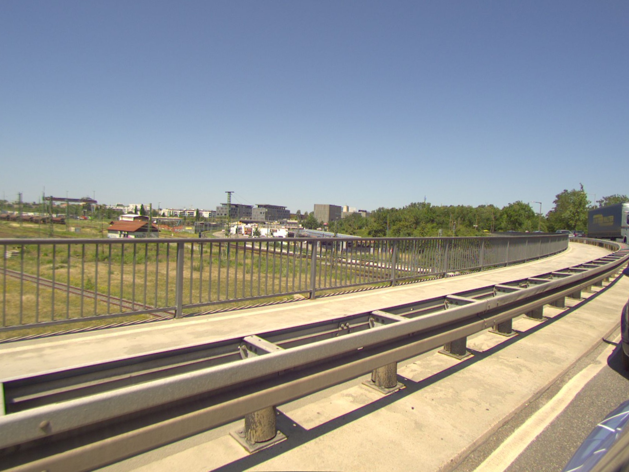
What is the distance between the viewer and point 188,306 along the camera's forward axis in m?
40.3

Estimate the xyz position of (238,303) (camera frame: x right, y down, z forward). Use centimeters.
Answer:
(-822, 707, 4209)

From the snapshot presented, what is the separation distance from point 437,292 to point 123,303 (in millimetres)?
41670

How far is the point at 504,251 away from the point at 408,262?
5972 millimetres

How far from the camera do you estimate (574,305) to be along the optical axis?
7272 millimetres

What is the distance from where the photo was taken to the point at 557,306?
702cm

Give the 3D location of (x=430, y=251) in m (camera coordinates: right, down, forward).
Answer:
(2.70, 0.35, 9.26)

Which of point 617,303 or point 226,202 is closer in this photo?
point 617,303

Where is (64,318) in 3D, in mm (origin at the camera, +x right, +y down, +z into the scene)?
(-21709, 6894, 33026)

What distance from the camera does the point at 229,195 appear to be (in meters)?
75.4

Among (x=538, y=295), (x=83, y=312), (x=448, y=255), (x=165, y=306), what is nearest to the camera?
(x=538, y=295)

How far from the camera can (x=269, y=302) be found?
4379cm

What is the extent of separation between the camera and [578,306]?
715cm

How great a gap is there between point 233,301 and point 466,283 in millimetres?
36411

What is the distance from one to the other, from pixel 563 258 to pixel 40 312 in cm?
4017

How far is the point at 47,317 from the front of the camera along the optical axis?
3332cm

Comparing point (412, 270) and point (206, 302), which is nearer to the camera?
point (412, 270)

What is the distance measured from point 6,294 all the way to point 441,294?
160ft

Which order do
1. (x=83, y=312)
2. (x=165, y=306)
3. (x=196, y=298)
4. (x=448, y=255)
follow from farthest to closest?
1. (x=196, y=298)
2. (x=165, y=306)
3. (x=83, y=312)
4. (x=448, y=255)

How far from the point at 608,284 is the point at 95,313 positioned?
37.9 metres

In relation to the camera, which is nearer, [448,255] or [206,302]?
[448,255]

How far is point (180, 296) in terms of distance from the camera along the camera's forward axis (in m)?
44.1

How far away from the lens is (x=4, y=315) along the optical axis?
33.1 meters
